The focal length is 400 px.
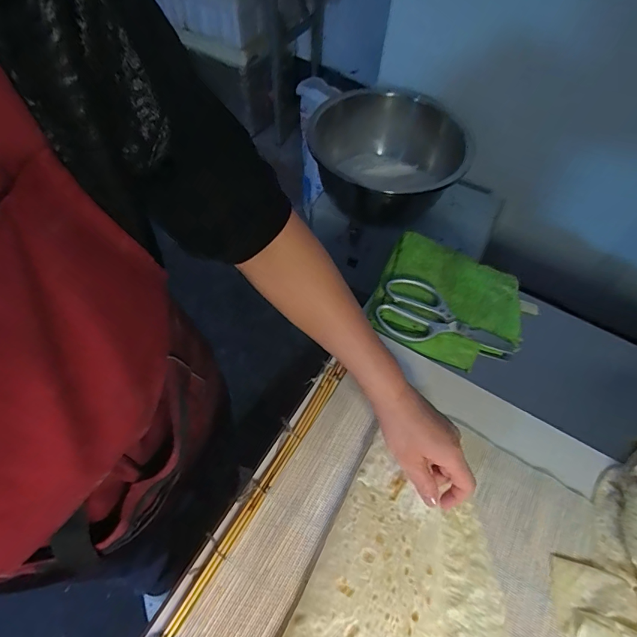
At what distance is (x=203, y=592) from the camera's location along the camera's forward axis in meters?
0.408

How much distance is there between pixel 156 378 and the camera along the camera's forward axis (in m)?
0.306

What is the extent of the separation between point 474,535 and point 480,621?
0.255 ft

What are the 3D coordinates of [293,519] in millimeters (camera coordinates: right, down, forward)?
(-28, 225, 444)

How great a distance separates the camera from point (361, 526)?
1.400ft

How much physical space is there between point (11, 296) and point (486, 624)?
0.495 m

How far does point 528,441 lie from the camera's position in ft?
1.650

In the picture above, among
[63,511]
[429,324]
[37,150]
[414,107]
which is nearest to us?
[37,150]

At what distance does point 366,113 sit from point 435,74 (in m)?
0.211

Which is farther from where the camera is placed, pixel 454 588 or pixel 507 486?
pixel 507 486

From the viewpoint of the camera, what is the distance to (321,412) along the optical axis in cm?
50.5

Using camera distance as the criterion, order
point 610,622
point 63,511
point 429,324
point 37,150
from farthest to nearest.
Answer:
point 429,324
point 610,622
point 63,511
point 37,150

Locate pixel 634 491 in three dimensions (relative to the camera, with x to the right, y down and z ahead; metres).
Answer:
(0.363, 0.198, 0.456)

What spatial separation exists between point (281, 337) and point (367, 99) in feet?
2.628

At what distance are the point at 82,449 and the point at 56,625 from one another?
3.997 ft

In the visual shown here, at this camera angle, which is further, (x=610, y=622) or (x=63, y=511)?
(x=610, y=622)

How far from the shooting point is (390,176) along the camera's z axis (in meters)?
1.042

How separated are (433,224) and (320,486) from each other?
85.5 cm

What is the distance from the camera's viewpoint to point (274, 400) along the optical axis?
1395mm

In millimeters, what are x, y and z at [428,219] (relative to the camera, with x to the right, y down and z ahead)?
(306, -276, 1106)

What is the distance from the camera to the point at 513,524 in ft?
1.484

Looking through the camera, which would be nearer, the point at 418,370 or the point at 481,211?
the point at 418,370

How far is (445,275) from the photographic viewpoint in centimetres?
65.3
